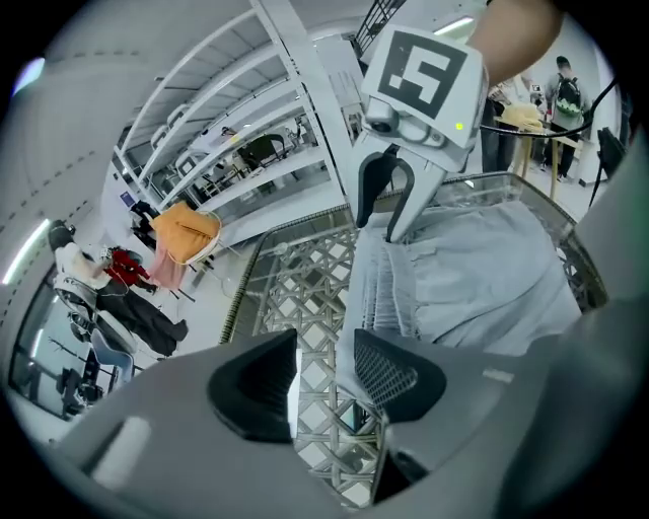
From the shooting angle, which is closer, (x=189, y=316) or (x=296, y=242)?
(x=296, y=242)

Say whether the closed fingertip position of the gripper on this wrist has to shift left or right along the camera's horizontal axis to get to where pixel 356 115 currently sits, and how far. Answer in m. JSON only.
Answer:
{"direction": "right", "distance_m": 0.754}

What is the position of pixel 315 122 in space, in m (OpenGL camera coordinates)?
(-0.048, 0.953, -0.893)

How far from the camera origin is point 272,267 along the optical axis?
267mm

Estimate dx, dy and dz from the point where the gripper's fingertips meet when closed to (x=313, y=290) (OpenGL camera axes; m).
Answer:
(-0.020, 0.003, -0.102)

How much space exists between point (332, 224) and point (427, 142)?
0.202 meters

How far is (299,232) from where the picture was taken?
0.297 meters

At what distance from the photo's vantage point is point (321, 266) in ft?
0.775

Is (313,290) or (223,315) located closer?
(313,290)

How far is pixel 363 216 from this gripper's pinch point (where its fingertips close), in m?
0.128

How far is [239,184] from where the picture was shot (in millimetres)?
1485

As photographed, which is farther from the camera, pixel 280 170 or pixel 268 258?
pixel 280 170

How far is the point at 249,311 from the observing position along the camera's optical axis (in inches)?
8.52

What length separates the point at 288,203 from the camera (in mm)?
1759

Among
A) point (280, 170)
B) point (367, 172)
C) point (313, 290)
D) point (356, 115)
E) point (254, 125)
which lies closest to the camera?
point (367, 172)

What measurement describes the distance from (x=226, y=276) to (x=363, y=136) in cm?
194.7

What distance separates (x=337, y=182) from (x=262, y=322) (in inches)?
51.19

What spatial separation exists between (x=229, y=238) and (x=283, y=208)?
81.6cm

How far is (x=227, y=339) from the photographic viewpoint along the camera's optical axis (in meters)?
0.186

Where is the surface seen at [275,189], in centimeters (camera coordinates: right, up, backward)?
(-69.2, 96.4, -208.6)

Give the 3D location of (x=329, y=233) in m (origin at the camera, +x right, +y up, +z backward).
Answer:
(0.012, 0.038, -0.273)

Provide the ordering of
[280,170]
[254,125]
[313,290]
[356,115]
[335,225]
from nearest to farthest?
[313,290]
[335,225]
[254,125]
[280,170]
[356,115]

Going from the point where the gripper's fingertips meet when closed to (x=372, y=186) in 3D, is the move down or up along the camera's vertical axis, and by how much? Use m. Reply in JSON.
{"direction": "up", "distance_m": 0.137}

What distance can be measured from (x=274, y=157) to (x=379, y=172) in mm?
2076

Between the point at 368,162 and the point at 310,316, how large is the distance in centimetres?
19.7

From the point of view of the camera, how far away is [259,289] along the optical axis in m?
0.242

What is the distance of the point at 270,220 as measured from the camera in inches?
65.51
